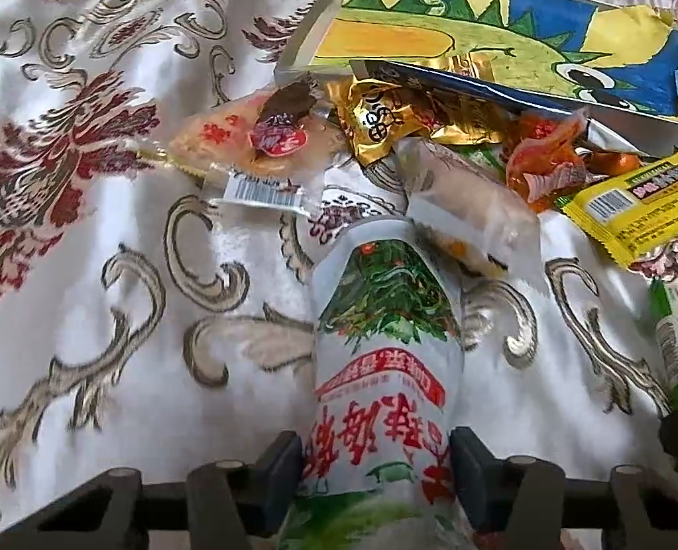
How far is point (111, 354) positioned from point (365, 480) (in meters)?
0.11

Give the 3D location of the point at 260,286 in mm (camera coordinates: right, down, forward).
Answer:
(-34, 5, 211)

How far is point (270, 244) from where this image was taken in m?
0.22

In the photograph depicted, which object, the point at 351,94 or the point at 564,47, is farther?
the point at 564,47

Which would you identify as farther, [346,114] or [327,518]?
[346,114]

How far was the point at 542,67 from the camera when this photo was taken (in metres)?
0.37

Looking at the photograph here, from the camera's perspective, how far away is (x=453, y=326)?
16.6 centimetres

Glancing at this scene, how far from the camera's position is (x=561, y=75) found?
36.6 cm

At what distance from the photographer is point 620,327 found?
0.20 m

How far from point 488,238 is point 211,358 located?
0.11 metres

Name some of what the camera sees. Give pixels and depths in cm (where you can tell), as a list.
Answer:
- yellow bar [650, 209]: 22.4 cm
- gold wrapper [392, 120]: 29.0 cm
- orange packet [544, 163]: 22.7 cm
- clear-wrapped pastry [239, 143]
- clear bag [471, 202]

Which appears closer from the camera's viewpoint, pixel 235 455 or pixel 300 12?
pixel 235 455

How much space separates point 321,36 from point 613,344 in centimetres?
35.5

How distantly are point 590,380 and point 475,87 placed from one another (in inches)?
6.42

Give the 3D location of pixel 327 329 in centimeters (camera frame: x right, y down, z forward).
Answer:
(-0.4, 1.8, 16.7)

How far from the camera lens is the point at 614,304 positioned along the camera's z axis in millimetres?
206

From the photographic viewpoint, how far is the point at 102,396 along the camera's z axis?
160mm

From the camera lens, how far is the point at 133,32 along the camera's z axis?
0.34 metres
